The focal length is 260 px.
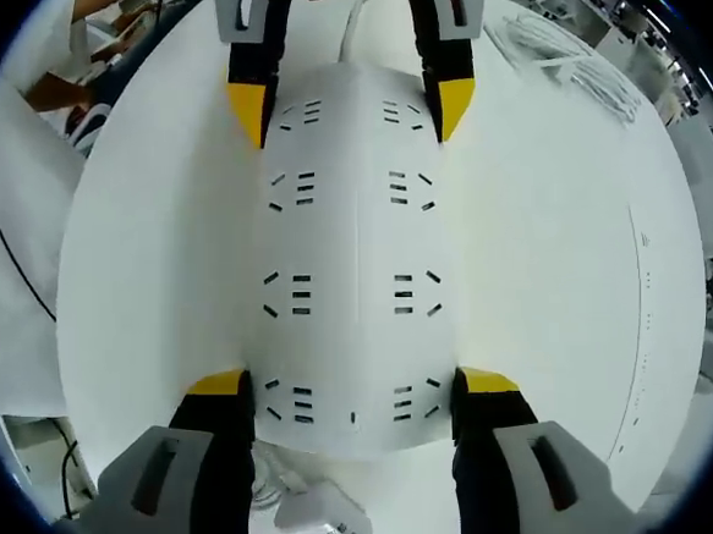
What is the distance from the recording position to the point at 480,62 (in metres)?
0.158

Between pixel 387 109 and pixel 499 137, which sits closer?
pixel 387 109

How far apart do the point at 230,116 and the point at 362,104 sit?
0.103 meters

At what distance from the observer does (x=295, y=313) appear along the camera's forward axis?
0.097m

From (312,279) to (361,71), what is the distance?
0.369 feet

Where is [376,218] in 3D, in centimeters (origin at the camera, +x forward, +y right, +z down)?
(10.2, 0.8, -2.0)

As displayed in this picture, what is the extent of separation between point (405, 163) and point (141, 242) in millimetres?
173

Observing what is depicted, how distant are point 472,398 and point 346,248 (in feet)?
0.239

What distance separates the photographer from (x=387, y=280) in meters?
0.099

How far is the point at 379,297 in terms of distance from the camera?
0.319 ft

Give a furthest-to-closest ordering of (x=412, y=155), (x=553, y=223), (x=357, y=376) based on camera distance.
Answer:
(x=553, y=223) → (x=412, y=155) → (x=357, y=376)

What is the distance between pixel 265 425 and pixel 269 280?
64mm

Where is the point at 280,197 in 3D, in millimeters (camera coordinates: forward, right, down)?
(107, -33, -31)

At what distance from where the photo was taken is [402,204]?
106 millimetres

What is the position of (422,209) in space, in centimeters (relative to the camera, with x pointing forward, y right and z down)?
(10.9, 2.9, -2.5)

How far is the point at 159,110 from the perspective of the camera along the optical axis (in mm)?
151

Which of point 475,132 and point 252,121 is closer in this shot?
point 252,121

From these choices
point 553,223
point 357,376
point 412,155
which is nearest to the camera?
point 357,376

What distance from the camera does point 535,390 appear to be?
11.8cm

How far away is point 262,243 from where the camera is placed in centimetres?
10.6

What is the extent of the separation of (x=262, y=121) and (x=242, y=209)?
5.1 centimetres

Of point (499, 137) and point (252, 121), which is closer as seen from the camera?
point (252, 121)

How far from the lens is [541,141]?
0.145 m
